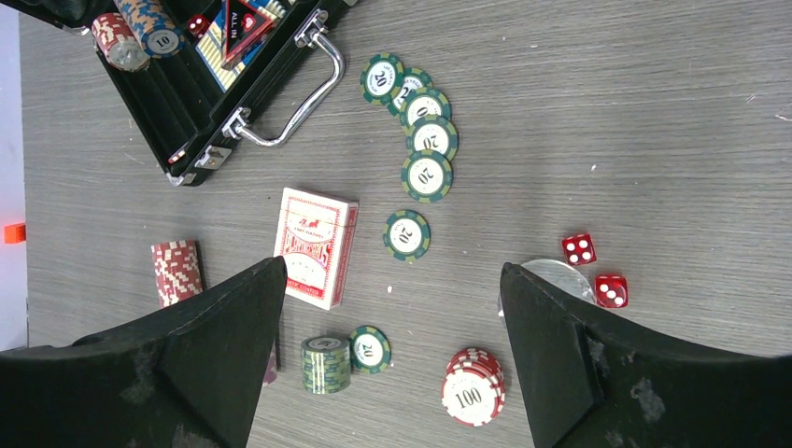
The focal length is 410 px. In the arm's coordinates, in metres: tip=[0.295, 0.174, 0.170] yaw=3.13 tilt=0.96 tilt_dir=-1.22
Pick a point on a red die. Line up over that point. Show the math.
Red die: at (609, 284)
Spot straight below the gripper: (492, 246)
Offset right in the picture ≈ 0.076 m
Offset up in the picture ≈ -0.020 m
Picture right, in the arm's axes = (cos(yaw), sin(yaw)) = (cos(3.13), sin(3.13)) = (-1.000, 0.012)
Picture up, in the arm's axes = (-sin(yaw), cos(yaw)) = (-0.012, -1.000)
Move = offset right × picture right + offset up × picture up = 0.076 × (-1.000, 0.012) + (-0.020) × (-0.012, -1.000) = (-0.076, 0.021) m
Goal = tip + move = (0.295, 0.174) + (-0.076, 0.021) = (0.219, 0.195) m
Length of the move = √((-0.076)² + 0.021²) = 0.079 m
Lined up before moving (within 0.02 m)? 0.079 ≥ 0.02, so no
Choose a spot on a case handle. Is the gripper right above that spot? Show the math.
Case handle: at (309, 37)
Spot straight below the gripper: (492, 246)
Offset right in the picture ≈ -0.132 m
Offset up in the picture ≈ 0.159 m
Picture right, in the arm's axes = (cos(yaw), sin(yaw)) = (cos(3.13), sin(3.13)) = (-1.000, 0.012)
Picture up, in the arm's axes = (-sin(yaw), cos(yaw)) = (-0.012, -1.000)
Move = offset right × picture right + offset up × picture up = -0.132 × (-1.000, 0.012) + 0.159 × (-0.012, -1.000) = (0.130, -0.161) m
Goal = tip + move = (0.295, 0.174) + (0.130, -0.161) = (0.425, 0.013) m
Length of the move = √(0.130² + (-0.161)²) = 0.207 m
Lined up (within 0.02 m)? 0.207 ≥ 0.02, so no
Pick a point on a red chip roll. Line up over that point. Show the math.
Red chip roll: at (176, 270)
Spot straight below the gripper: (492, 246)
Offset right in the picture ≈ -0.299 m
Offset up in the picture ≈ -0.032 m
Picture right, in the arm's axes = (cos(yaw), sin(yaw)) = (cos(3.13), sin(3.13)) = (-1.000, 0.012)
Picture up, in the arm's axes = (-sin(yaw), cos(yaw)) = (-0.012, -1.000)
Move = offset right × picture right + offset up × picture up = -0.299 × (-1.000, 0.012) + (-0.032) × (-0.012, -1.000) = (0.299, 0.028) m
Goal = tip + move = (0.295, 0.174) + (0.299, 0.028) = (0.594, 0.202) m
Length of the move = √(0.299² + 0.028²) = 0.300 m
Lined up before moving (within 0.02 m)? 0.300 ≥ 0.02, so no
